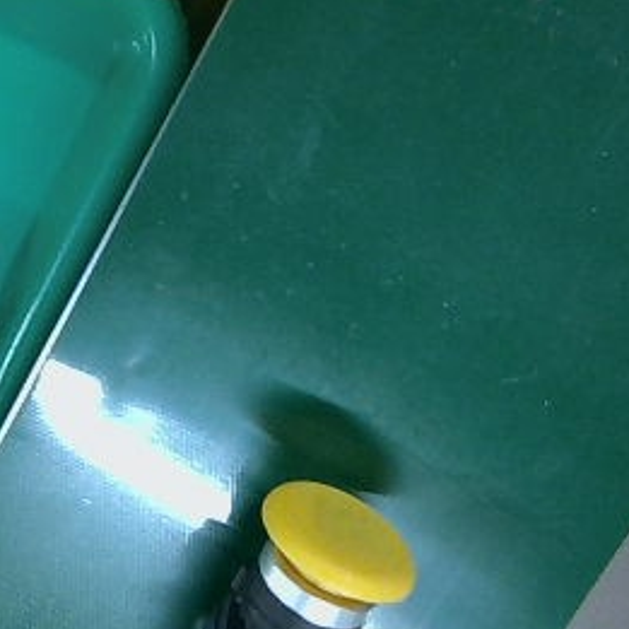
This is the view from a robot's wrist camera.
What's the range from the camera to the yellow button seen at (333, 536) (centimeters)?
25.4
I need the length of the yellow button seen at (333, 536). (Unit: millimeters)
37
